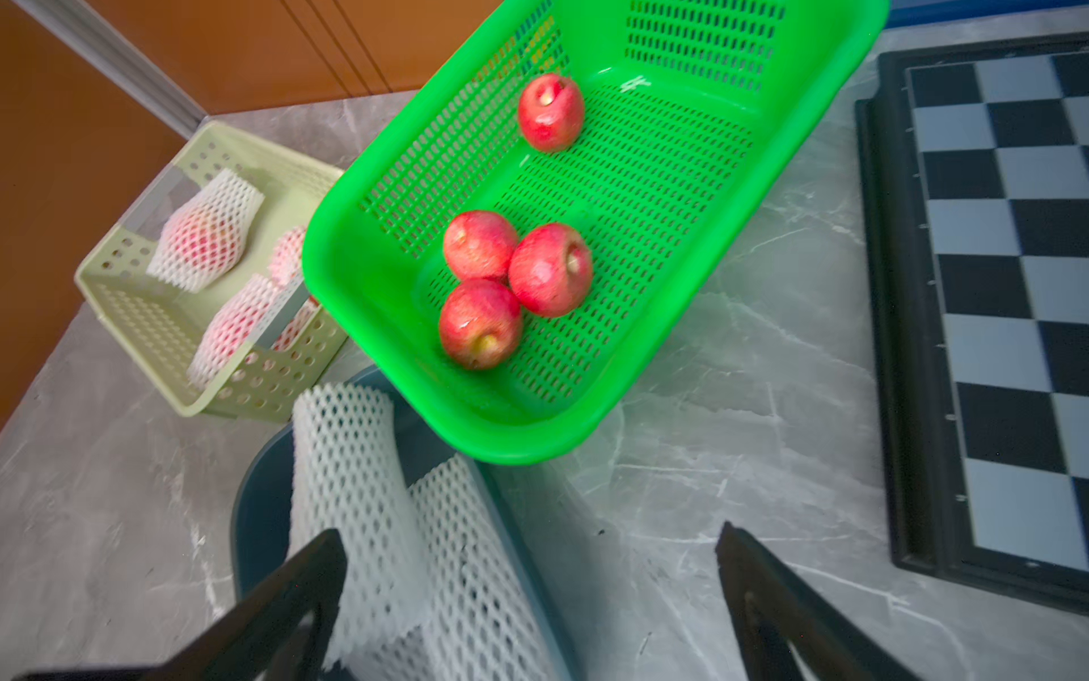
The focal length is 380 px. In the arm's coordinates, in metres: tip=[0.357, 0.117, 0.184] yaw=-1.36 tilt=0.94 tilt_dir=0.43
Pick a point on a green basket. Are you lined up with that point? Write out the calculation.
Green basket: pixel (709, 81)
Spot straight below the gripper: (609, 537)
Error right in the picture ≈ 0.116 m
Error up in the picture ≈ 0.341 m
Picture right, in the arm's axes = (cos(yaw), sin(yaw)) = (cos(-1.36), sin(-1.36)) = (0.209, -0.978)
Picture up, in the arm's axes = (-sin(yaw), cos(yaw)) = (0.978, 0.209)
Move = error right · picture right + error up · picture up = 0.116 · (0.209, -0.978) + 0.341 · (0.978, 0.209) = (0.358, -0.042) m
New position = tip + move = (0.357, 0.117) + (0.358, -0.042) = (0.715, 0.075) m
Distance to move = √(0.358² + (-0.042)²) = 0.360 m
Lined up (within 0.02 m)? 0.360 ≥ 0.02, so no
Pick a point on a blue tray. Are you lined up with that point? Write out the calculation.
Blue tray: pixel (262, 504)
Spot straight below the gripper: (609, 537)
Error right in the picture ≈ -0.230 m
Error up in the picture ≈ 0.015 m
Picture right, in the arm's axes = (cos(yaw), sin(yaw)) = (cos(-1.36), sin(-1.36)) = (0.209, -0.978)
Picture up, in the arm's axes = (-sin(yaw), cos(yaw)) = (0.978, 0.209)
Move = error right · picture right + error up · picture up = -0.230 · (0.209, -0.978) + 0.015 · (0.978, 0.209) = (-0.033, 0.228) m
New position = tip + move = (0.357, 0.117) + (-0.033, 0.228) = (0.324, 0.345) m
Distance to move = √((-0.033)² + 0.228²) = 0.230 m
Lined up (within 0.02 m)? 0.230 ≥ 0.02, so no
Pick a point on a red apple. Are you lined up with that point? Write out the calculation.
Red apple: pixel (550, 105)
Spot straight below the gripper: (609, 537)
Error right in the picture ≈ -0.021 m
Error up in the picture ≈ 0.311 m
Picture right, in the arm's axes = (cos(yaw), sin(yaw)) = (cos(-1.36), sin(-1.36)) = (0.209, -0.978)
Picture up, in the arm's axes = (-sin(yaw), cos(yaw)) = (0.978, 0.209)
Move = error right · picture right + error up · picture up = -0.021 · (0.209, -0.978) + 0.311 · (0.978, 0.209) = (0.300, 0.086) m
New position = tip + move = (0.357, 0.117) + (0.300, 0.086) = (0.657, 0.203) m
Distance to move = √(0.300² + 0.086²) = 0.312 m
Lined up (within 0.02 m)? 0.312 ≥ 0.02, so no
